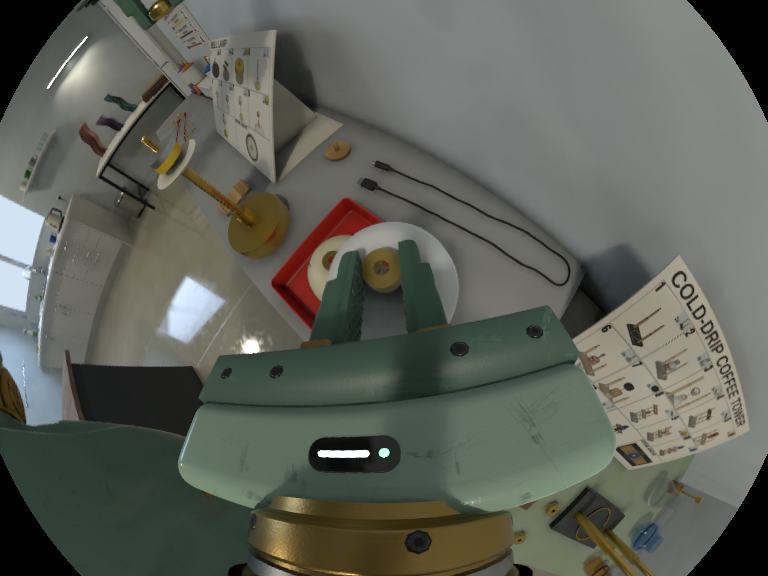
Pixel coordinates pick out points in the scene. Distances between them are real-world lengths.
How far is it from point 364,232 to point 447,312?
0.081 m

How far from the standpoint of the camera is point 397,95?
314 millimetres

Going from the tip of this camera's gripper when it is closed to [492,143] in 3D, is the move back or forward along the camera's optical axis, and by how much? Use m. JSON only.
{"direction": "forward", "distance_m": 0.129}

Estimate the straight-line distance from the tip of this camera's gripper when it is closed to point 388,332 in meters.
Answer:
0.046

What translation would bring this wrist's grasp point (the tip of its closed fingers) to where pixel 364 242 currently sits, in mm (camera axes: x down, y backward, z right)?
(-14, -17, -12)

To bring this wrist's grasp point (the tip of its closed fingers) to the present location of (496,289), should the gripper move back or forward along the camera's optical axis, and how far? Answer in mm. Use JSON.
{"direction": "forward", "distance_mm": 189}

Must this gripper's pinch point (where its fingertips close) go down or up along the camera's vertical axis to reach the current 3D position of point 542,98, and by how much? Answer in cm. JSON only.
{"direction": "up", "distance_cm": 17.5}

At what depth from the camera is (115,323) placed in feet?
5.158

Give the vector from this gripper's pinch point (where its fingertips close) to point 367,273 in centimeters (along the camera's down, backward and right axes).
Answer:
(0.9, 0.6, -0.8)

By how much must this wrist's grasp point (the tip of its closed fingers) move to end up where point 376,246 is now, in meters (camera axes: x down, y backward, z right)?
(-0.010, -0.012, -0.003)

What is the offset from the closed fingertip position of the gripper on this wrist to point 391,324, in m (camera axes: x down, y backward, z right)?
(0.040, -0.004, 0.006)

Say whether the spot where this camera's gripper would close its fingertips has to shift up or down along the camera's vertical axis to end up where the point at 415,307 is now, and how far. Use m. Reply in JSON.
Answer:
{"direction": "down", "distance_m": 0.024}

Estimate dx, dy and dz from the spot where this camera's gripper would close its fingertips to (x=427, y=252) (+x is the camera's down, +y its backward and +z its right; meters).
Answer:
(-0.006, -0.009, 0.030)

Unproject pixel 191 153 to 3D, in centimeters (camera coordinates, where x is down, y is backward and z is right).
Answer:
(-16.0, -20.7, -22.8)

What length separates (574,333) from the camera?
1.160 ft

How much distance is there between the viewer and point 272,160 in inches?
15.72

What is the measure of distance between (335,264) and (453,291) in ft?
0.277

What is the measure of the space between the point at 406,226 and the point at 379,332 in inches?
3.03

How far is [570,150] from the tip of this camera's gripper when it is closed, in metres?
0.250

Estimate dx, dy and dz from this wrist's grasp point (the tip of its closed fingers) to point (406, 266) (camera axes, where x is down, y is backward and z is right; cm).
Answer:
(0.7, 3.2, 1.2)
